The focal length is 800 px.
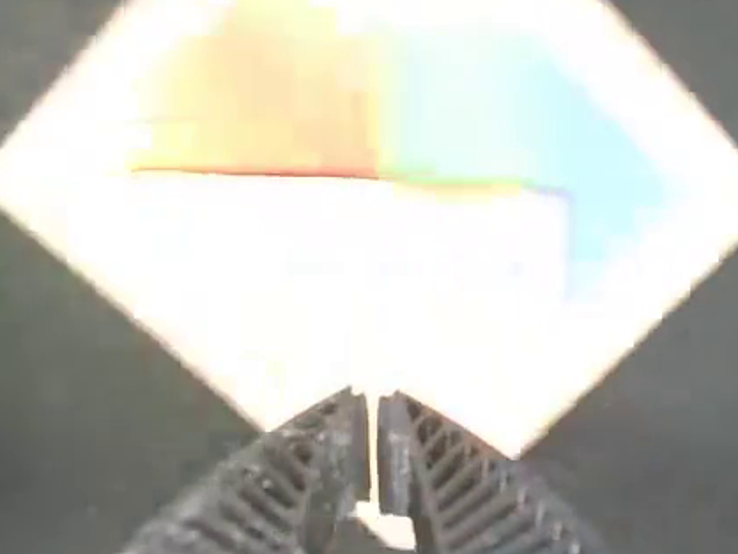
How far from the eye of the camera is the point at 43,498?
19.0 cm

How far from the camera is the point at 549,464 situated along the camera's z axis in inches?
7.74

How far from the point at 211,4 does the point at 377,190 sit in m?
0.05

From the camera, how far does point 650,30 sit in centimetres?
19.0

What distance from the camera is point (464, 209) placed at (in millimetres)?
186

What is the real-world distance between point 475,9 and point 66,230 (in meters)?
0.10

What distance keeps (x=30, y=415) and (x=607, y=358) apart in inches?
5.35

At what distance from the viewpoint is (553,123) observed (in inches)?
7.35

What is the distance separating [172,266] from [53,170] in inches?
1.27

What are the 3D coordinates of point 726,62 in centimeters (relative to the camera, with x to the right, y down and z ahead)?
(8.6, -5.2, 19.1)

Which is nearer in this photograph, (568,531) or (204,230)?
(568,531)

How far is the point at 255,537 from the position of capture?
9.5 cm

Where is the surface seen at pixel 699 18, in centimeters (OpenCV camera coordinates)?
(7.9, -6.2, 19.0)

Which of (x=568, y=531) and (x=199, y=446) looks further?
(x=199, y=446)

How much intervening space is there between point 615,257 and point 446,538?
0.373ft

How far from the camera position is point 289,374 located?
0.19 meters

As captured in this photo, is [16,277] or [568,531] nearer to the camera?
[568,531]

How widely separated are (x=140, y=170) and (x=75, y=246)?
2.2 centimetres

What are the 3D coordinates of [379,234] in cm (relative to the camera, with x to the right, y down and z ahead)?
(0.2, -1.0, 18.5)

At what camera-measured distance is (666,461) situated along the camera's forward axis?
19.8 centimetres

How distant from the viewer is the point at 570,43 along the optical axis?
18.7 cm
